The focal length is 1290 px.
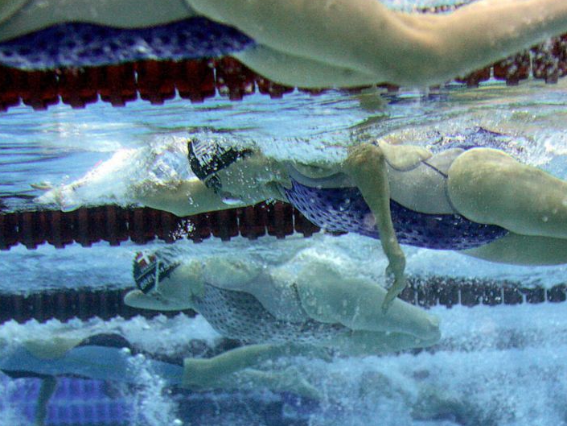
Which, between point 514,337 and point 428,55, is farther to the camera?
point 514,337

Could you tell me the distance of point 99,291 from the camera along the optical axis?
1974cm

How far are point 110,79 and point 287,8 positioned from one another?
3546 mm

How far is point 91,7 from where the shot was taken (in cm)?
462

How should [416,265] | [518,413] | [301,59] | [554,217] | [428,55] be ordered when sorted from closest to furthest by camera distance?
[428,55], [301,59], [554,217], [416,265], [518,413]

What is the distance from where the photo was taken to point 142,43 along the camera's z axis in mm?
5102

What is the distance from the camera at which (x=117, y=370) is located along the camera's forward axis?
28.9m

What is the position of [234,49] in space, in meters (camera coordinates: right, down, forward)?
(-0.20, -0.65, 5.17)

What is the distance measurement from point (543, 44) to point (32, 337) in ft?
55.6

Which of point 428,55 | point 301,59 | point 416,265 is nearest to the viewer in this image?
point 428,55

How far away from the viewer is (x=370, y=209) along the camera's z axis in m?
8.29

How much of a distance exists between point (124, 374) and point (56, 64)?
955 inches

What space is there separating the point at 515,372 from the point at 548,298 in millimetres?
14697

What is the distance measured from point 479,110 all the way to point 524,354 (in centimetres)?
2273

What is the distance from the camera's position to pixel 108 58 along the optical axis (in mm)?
5396

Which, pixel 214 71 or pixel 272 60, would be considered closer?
pixel 272 60

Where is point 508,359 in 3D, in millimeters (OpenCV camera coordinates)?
(5778, 3757, 33195)

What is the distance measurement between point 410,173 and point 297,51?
13.0 feet

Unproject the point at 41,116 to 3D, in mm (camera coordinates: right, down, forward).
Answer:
(-1827, -729, 9704)

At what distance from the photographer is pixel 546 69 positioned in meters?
8.60

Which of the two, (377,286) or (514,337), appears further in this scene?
(514,337)

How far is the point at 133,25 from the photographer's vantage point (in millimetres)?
4735

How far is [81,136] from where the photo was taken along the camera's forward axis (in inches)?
431
